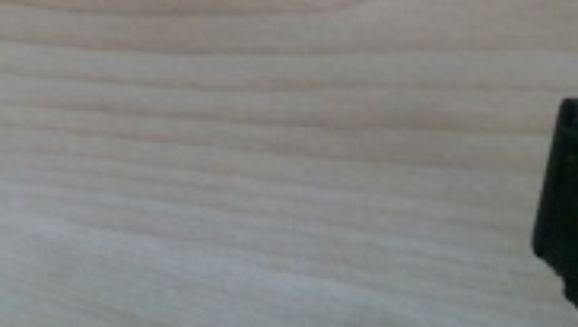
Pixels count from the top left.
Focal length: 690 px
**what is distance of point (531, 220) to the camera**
14.8 centimeters

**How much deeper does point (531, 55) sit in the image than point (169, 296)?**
3.7 centimeters

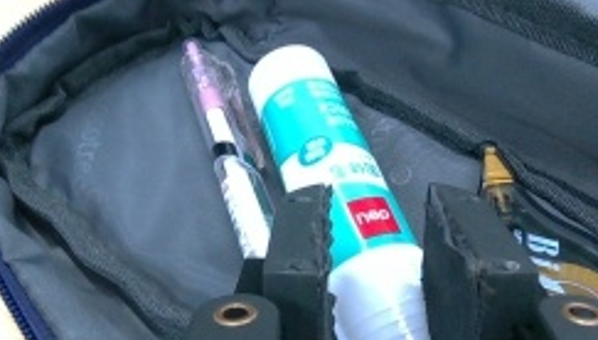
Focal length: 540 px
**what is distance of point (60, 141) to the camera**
16.8 centimeters

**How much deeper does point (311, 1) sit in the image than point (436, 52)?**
2.4 centimeters

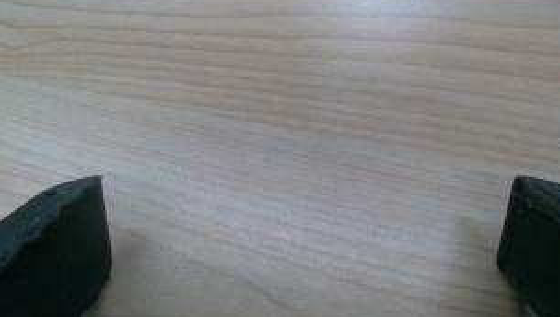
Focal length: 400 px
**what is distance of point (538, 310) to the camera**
7.5 centimeters

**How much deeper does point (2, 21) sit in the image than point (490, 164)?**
2.1 centimeters

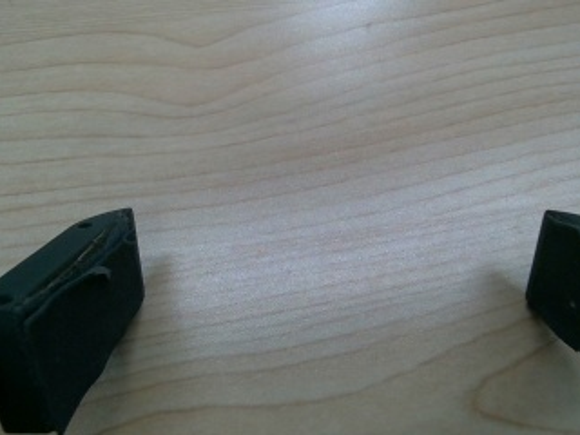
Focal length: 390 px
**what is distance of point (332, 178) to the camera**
11.0 centimeters

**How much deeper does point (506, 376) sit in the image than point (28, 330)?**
3.4 centimeters

